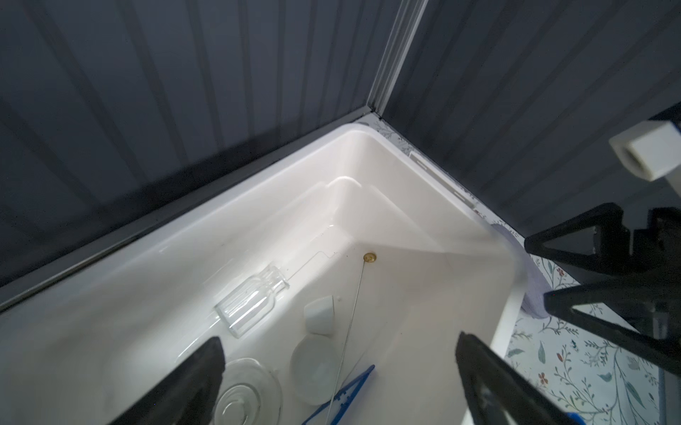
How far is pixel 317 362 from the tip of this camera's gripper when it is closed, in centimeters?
21.8

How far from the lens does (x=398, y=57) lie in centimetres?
55.3

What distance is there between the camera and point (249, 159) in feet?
1.473

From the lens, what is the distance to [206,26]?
260mm

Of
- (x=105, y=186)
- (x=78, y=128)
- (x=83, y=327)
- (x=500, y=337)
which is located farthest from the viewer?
(x=105, y=186)

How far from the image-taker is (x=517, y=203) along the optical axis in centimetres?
53.7

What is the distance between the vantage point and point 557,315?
17.5 centimetres

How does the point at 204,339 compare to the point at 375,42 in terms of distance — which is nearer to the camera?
the point at 204,339

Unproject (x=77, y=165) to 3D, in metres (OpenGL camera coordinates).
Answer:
(-0.284, 0.048, -0.257)

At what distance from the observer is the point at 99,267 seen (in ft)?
0.485

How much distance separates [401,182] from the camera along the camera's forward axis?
27.8 centimetres

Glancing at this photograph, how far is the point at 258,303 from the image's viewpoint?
0.300m

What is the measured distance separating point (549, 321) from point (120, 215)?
68.9 cm

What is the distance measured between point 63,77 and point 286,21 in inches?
9.54

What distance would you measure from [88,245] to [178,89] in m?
0.232

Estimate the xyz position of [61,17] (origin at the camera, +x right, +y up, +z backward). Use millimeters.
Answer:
(-218, 143, -186)

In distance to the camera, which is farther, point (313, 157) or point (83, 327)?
point (313, 157)

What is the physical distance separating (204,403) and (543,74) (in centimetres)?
58.2

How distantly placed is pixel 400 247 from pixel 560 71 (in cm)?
38.6

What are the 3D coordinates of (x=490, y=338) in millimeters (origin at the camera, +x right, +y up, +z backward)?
(117, -92, -187)

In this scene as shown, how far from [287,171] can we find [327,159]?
0.206 feet

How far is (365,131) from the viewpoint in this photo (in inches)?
10.92

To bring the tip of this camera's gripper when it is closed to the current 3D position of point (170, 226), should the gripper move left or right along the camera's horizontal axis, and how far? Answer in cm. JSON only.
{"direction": "left", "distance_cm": 12.2}

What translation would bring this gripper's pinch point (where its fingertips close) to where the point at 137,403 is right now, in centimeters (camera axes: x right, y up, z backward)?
(-5.3, 0.3, 3.0)

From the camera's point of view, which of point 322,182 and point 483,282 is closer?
point 483,282

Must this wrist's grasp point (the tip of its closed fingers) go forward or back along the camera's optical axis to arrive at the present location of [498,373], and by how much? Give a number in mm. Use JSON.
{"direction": "back", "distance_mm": 22}

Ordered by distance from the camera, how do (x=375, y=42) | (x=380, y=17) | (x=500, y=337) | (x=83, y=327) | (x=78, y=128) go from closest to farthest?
1. (x=83, y=327)
2. (x=500, y=337)
3. (x=78, y=128)
4. (x=380, y=17)
5. (x=375, y=42)
